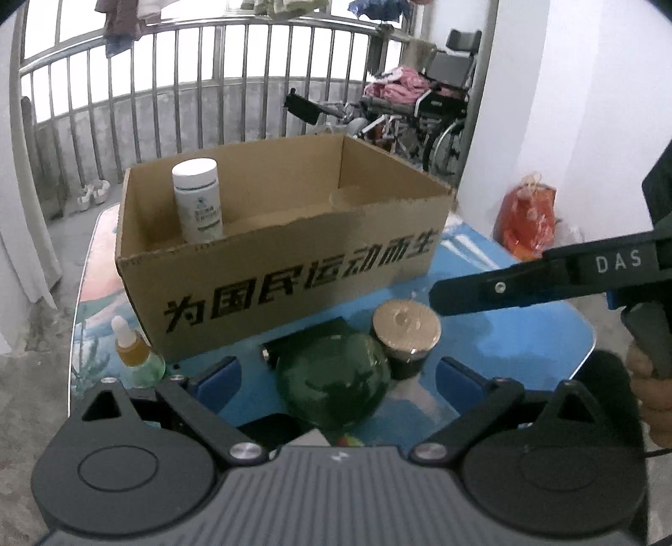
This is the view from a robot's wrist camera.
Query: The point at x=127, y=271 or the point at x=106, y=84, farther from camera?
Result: The point at x=106, y=84.
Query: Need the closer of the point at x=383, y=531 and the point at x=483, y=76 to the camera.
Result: The point at x=383, y=531.
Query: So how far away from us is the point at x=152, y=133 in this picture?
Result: 168.9 centimetres.
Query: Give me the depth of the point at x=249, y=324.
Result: 26.8 centimetres.
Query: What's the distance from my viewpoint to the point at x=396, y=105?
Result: 143.2 centimetres.
